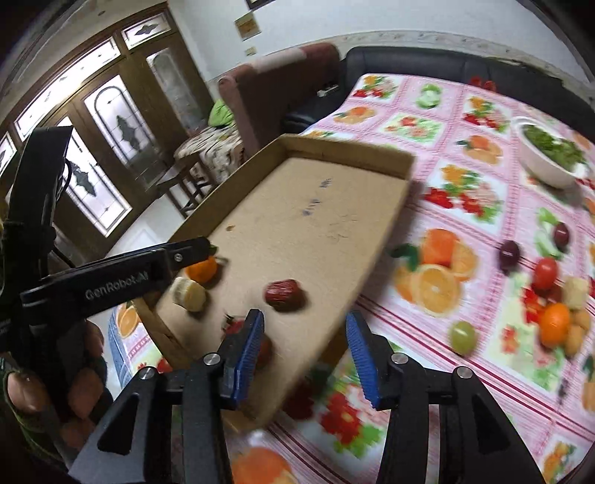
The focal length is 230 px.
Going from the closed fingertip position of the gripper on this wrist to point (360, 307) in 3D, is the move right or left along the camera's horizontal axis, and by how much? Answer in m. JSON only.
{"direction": "right", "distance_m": 0.044}

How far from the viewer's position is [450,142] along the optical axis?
268 millimetres

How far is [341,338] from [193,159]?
179.1 centimetres

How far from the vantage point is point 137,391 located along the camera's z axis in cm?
5.2

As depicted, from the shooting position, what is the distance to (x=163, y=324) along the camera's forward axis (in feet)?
0.67

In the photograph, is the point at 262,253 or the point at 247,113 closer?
the point at 262,253

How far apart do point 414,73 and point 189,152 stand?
1.98 metres

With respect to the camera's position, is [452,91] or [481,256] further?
[452,91]

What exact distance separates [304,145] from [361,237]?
17.2 cm

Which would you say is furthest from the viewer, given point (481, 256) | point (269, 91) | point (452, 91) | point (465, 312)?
point (269, 91)

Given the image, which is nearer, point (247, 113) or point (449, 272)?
point (449, 272)

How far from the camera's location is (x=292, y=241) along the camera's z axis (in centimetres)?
22.7

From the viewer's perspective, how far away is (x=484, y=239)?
0.565 ft

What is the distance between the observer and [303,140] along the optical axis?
0.29m

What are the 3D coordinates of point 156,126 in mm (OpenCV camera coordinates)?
(-1832, -1612, 2082)

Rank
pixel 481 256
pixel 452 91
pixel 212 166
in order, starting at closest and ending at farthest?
pixel 481 256
pixel 452 91
pixel 212 166

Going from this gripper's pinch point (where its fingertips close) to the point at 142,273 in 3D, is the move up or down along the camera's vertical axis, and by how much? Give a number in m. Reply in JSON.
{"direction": "up", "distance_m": 0.029}

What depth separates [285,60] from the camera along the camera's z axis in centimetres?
99.4

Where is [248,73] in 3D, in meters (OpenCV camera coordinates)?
(-0.295, -0.969, 0.908)

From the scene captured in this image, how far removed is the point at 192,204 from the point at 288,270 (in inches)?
63.88

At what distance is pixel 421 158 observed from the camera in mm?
261

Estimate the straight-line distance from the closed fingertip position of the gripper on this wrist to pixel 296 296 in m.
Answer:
0.06

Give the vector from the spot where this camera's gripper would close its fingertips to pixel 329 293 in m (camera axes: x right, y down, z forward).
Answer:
(0.020, -0.006, 0.056)

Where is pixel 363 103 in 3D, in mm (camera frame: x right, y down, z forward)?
(125, -319, 390)

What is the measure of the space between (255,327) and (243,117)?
1322 mm

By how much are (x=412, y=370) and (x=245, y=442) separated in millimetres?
144

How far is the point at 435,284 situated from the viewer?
0.546 feet
